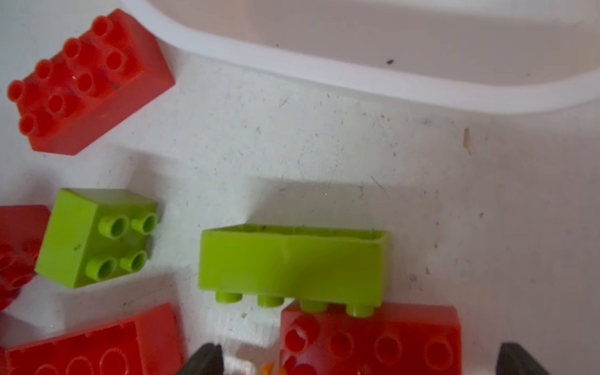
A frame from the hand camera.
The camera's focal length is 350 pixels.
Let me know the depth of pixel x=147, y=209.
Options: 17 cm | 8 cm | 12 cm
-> 17 cm
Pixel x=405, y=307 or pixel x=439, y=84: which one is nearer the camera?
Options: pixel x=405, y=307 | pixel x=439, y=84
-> pixel x=439, y=84
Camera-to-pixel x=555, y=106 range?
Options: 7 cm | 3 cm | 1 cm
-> 7 cm
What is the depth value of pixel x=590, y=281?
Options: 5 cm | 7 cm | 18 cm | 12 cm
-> 12 cm
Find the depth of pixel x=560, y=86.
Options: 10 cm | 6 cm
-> 6 cm
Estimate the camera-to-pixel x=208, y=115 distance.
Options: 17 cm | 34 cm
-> 17 cm
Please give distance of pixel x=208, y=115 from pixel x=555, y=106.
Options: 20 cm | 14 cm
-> 14 cm
